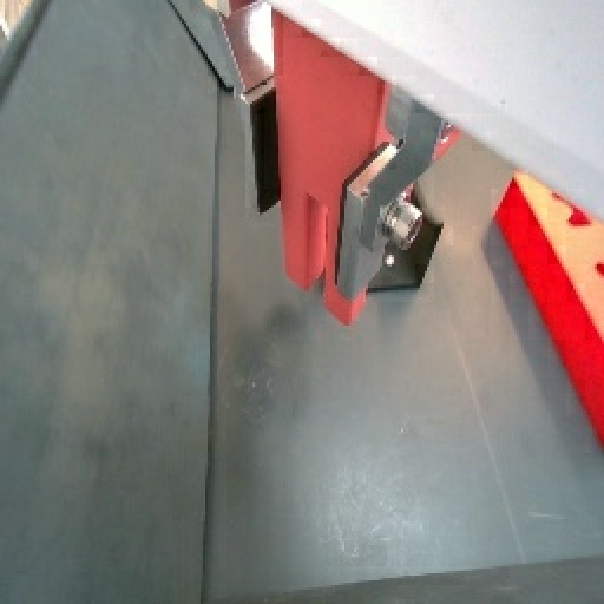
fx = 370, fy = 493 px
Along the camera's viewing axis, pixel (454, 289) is 16.0 inches out.
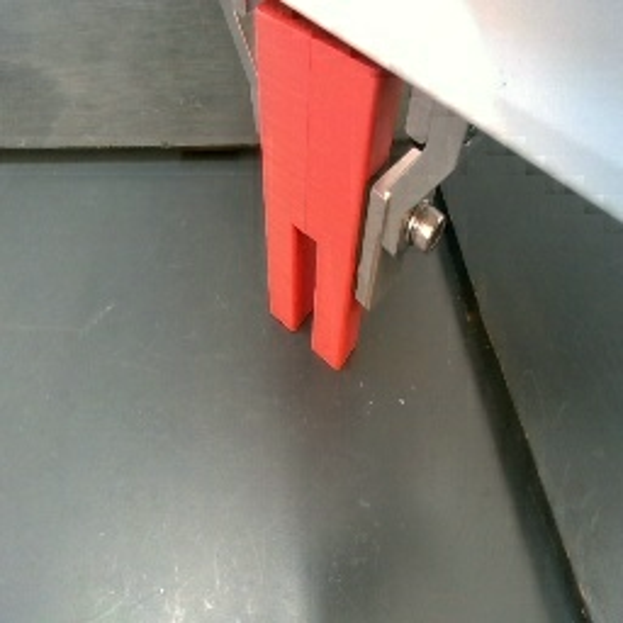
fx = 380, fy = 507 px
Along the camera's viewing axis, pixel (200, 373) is 6.5 inches out.
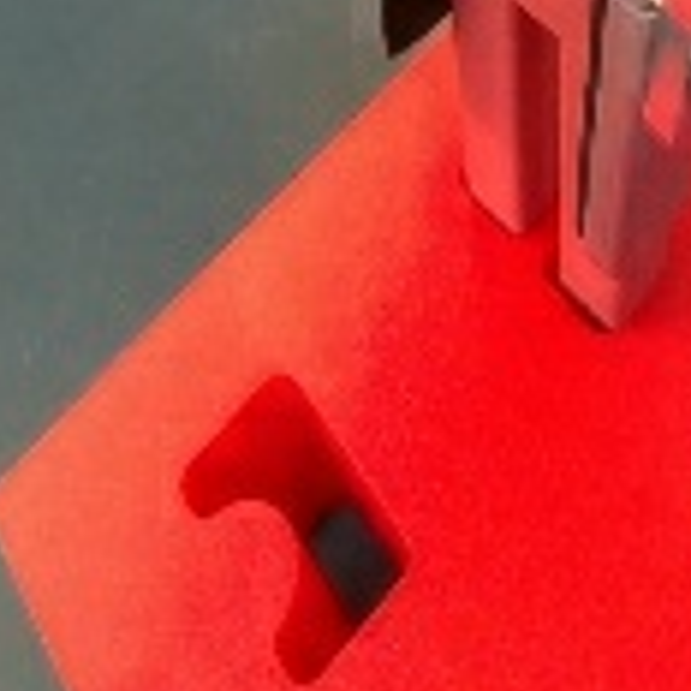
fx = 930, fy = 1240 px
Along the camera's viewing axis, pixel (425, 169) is 7.7 inches out.
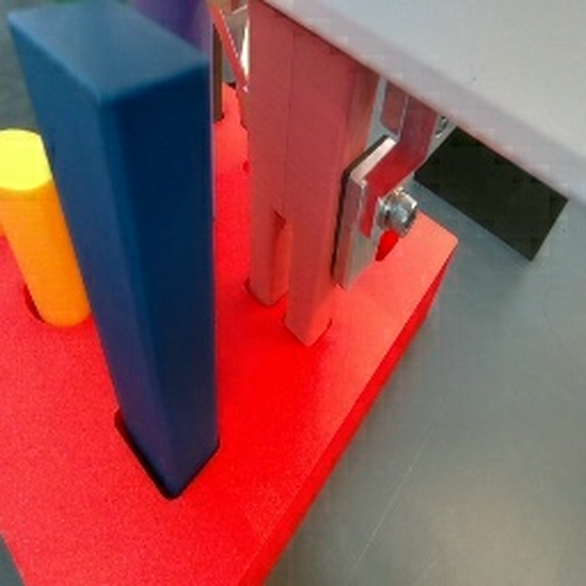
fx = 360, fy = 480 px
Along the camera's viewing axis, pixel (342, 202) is 4.4 inches out.
